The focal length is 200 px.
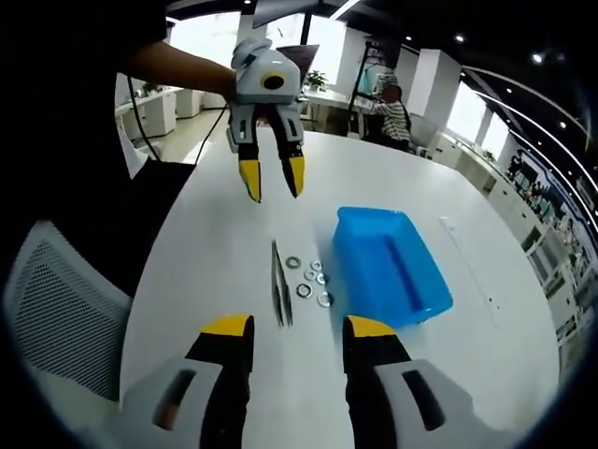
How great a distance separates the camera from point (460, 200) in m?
0.519

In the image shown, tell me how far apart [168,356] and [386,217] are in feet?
1.120

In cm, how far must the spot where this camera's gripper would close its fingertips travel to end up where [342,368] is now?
9.9

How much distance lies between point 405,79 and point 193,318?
471.7 cm

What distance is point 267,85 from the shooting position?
6.96 inches

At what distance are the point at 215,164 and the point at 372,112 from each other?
6.652 feet

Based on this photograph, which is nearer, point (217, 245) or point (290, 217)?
point (217, 245)

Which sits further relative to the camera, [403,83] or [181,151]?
[403,83]

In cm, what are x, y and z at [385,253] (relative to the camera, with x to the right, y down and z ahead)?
(13.4, 3.8, 28.7)

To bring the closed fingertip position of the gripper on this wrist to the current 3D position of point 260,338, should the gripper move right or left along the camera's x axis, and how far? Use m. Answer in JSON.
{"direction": "left", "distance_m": 0.044}

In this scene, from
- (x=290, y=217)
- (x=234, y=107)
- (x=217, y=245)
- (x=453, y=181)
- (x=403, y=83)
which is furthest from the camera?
(x=403, y=83)

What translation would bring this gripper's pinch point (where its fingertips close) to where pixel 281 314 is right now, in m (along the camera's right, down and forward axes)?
(-0.024, 0.031, 0.074)

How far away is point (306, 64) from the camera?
0.583m

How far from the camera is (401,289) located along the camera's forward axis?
241 mm

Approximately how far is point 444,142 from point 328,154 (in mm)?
3193

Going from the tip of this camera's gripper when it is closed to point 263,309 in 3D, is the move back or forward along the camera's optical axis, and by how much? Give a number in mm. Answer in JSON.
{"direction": "forward", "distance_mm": 76}

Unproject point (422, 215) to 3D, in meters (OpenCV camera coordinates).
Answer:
(0.283, -0.031, 0.392)

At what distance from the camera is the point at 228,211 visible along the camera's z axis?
0.302 metres

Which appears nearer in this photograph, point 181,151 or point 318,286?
point 318,286

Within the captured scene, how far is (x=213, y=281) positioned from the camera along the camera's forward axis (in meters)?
0.214

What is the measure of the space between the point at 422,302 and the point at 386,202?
0.783 ft

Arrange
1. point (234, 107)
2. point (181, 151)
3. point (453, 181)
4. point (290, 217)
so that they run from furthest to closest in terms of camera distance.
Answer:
point (181, 151), point (453, 181), point (290, 217), point (234, 107)

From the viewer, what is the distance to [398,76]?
2.760m

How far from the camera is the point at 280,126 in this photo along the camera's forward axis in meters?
0.225

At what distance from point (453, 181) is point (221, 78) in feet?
2.982

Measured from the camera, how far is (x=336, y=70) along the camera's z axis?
2.984 m

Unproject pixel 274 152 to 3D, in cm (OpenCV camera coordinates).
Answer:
(-6.6, -20.0, 48.6)
